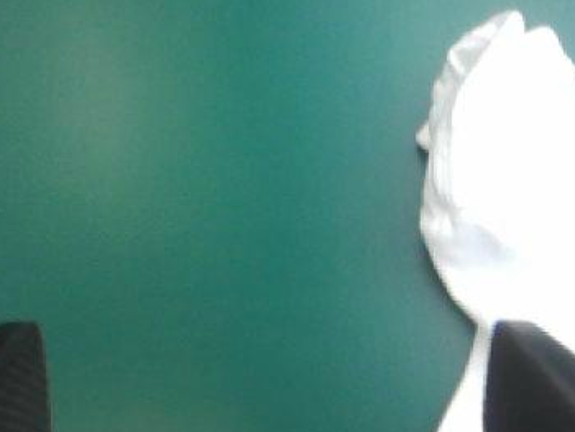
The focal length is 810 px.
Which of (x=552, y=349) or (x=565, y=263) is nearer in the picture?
(x=552, y=349)

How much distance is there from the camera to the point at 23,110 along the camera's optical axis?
1.120 feet

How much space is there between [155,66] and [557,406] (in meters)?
0.266

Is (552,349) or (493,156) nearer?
(552,349)

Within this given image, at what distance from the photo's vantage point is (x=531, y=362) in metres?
0.104

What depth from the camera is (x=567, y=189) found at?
0.932ft

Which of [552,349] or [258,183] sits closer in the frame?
[552,349]

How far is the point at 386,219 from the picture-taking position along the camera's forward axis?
0.299m

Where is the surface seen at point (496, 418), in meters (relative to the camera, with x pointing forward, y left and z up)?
(0.117, -0.029, -0.028)

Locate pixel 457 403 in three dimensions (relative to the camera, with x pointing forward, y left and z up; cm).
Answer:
(27.8, -5.6, -6.2)

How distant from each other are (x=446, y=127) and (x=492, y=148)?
19 mm

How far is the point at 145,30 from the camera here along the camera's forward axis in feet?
1.112

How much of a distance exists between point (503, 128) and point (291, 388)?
0.393 feet

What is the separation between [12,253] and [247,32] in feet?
0.430

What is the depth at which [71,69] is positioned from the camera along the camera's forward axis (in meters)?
0.342

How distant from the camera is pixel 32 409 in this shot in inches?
4.44

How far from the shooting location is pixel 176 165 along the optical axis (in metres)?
0.321

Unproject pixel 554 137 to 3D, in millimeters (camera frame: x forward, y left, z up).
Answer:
(290, -94, 28)

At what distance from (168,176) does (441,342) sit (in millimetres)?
121

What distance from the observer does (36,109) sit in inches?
13.40

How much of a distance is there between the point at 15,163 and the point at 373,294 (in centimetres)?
15.9
